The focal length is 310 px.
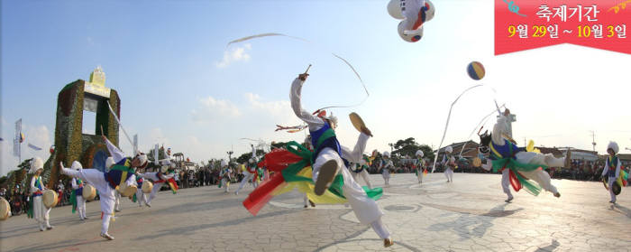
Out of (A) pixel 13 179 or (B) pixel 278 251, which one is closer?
(B) pixel 278 251

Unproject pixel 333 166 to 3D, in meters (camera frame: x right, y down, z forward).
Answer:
(0.22, 0.48, 3.61)

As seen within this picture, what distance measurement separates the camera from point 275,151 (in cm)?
521

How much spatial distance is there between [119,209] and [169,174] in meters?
2.02

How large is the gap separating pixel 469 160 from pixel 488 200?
26685 mm

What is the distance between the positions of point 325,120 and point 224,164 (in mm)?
15622

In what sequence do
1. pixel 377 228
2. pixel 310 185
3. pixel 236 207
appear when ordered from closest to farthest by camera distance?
1. pixel 377 228
2. pixel 310 185
3. pixel 236 207

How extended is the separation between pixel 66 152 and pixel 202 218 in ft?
42.8

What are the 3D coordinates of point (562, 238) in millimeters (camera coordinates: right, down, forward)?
(4065, 1858, 5062)

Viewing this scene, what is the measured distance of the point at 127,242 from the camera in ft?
19.5

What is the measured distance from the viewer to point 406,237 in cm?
536

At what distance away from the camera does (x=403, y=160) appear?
42781mm

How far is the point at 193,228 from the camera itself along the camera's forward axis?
23.0 feet

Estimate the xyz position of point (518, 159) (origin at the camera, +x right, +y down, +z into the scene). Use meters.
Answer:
(5.45, 0.89, 8.23)

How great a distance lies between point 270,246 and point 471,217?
4654mm

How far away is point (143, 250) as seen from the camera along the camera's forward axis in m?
5.27

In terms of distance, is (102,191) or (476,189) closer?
(102,191)

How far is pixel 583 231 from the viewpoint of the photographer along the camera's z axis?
5.50m

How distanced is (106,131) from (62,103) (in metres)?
3.19

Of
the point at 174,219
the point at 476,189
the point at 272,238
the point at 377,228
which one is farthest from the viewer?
the point at 476,189

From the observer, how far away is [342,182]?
13.6ft

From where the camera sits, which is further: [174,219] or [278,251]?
[174,219]

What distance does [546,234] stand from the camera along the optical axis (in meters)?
5.35
